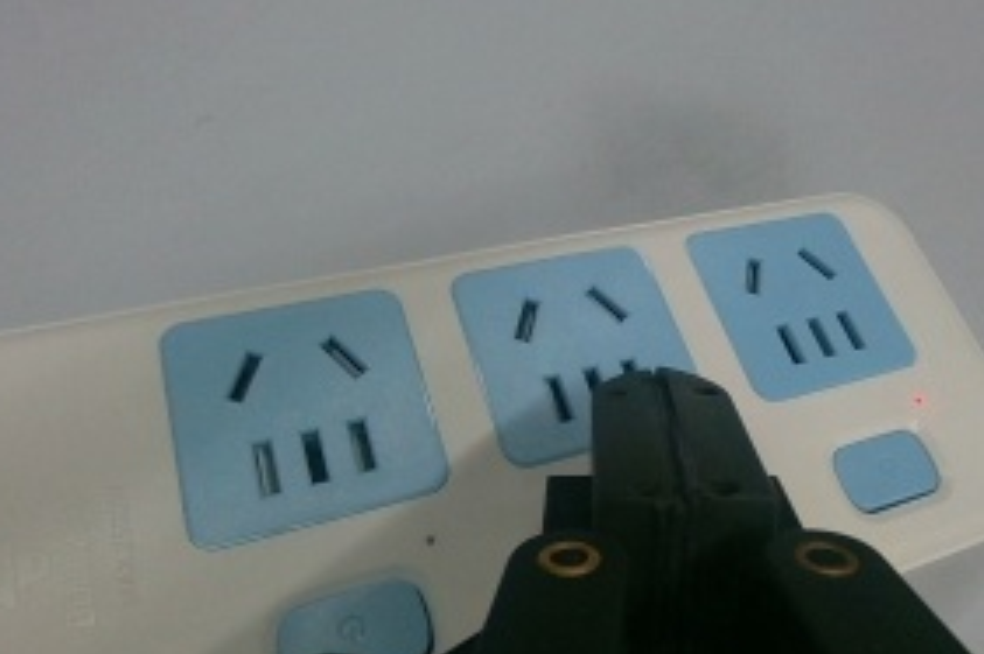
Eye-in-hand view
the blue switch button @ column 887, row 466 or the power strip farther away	blue switch button
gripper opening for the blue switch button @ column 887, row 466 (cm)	1.1
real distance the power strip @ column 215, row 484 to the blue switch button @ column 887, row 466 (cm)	10.0
